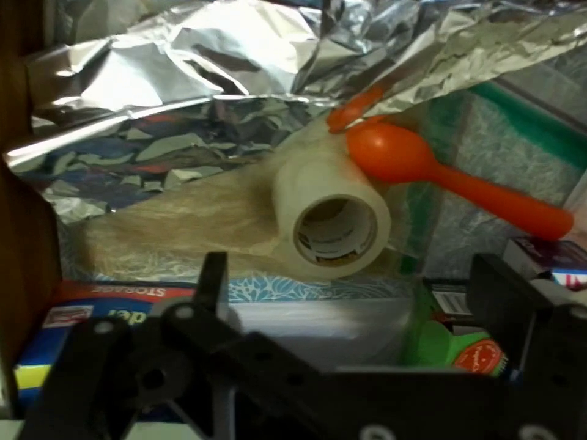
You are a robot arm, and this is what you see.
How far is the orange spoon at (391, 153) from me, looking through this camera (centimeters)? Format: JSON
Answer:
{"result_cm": 25.3}
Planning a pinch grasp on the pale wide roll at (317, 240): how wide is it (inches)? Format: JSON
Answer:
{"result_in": 2.2}
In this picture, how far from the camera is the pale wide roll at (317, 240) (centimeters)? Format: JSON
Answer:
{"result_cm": 25.7}
